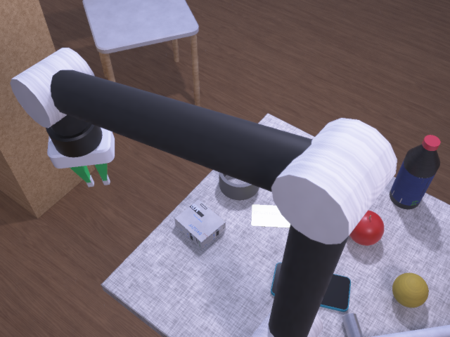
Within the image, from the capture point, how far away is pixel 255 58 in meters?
2.664

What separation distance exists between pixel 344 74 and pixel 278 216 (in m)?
1.733

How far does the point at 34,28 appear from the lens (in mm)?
1556

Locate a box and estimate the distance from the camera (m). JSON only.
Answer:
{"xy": [200, 223], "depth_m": 1.000}

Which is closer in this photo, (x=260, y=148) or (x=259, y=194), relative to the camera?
(x=260, y=148)

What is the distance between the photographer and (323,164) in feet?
1.300

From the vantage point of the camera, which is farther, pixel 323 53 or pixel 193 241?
pixel 323 53

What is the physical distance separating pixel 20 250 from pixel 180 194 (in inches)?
26.38

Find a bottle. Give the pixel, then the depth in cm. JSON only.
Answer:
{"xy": [415, 173], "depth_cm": 96.6}

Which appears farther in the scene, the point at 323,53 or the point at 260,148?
the point at 323,53

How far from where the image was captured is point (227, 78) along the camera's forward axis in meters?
2.559

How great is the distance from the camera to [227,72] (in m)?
2.591

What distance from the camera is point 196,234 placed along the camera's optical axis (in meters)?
0.985

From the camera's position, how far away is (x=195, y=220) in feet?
3.296

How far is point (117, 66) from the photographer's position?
8.611 feet

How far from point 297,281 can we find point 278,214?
51.0cm

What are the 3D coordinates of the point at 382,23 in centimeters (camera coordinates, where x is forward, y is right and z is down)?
(286.6, 92.6, -85.1)

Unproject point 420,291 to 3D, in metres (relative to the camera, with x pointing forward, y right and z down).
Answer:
(0.874, 0.350, 0.221)

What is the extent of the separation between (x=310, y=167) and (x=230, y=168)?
97mm
